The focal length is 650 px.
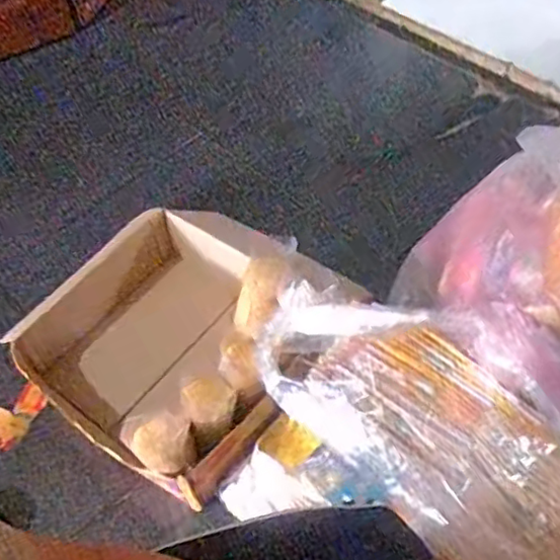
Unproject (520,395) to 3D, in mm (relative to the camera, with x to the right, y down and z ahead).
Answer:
(264, 128, 729)

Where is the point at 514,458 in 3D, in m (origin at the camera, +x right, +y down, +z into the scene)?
(0.253, 0.193, 0.710)

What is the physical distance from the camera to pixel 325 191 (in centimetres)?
144.3

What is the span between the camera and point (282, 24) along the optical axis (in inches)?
60.53

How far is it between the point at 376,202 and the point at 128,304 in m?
0.621

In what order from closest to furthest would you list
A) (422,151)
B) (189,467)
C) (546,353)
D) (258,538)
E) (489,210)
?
(258,538) → (546,353) → (189,467) → (489,210) → (422,151)

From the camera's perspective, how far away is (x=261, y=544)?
42.3 centimetres

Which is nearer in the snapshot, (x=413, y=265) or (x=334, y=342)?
(x=334, y=342)

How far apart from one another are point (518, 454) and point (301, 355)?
270mm

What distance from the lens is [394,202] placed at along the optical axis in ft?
4.762

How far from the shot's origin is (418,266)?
0.962m

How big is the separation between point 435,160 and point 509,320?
29.25 inches

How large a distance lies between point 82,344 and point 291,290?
40.5 cm

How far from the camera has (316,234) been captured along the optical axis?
1.470m

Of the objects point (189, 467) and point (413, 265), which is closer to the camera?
point (189, 467)

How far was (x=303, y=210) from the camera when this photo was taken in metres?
1.460

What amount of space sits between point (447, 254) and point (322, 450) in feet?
1.087

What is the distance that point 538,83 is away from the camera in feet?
4.746

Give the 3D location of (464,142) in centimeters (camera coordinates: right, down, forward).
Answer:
(38.2, -28.5, 139.4)

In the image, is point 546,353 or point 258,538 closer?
point 258,538

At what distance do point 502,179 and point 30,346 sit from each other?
2.532 feet

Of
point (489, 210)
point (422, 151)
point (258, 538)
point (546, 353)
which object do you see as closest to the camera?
point (258, 538)

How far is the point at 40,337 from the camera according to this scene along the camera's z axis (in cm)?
107.1
